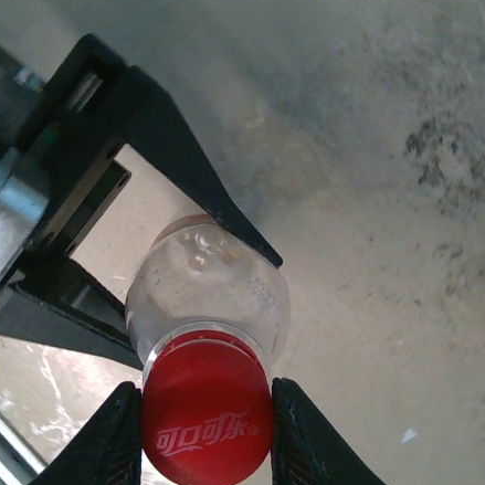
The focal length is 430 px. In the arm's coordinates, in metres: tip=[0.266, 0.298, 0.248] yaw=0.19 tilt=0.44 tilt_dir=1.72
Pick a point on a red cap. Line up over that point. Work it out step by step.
Red cap: pixel (207, 424)
Spot straight below the gripper: (209, 403)
Error right in the picture: about 0.000 m
Error up in the picture: about -0.002 m
Picture right, in the arm's axes = (cos(yaw), sin(yaw)) = (cos(0.19), sin(0.19)) = (0.982, 0.189)
Picture up, in the arm's axes = (-sin(yaw), cos(yaw)) = (-0.189, 0.982)
Move = error right * picture right + error up * picture up = 0.000 * (0.982, 0.189) + (-0.002) * (-0.189, 0.982) = (0.000, -0.002) m
New position = tip + move = (0.266, 0.298) + (0.000, -0.002) = (0.266, 0.296) m
Length of the move = sqrt(0.000^2 + (-0.002)^2) = 0.002 m
Lined up before moving (within 0.02 m)? 0.002 < 0.02, so yes
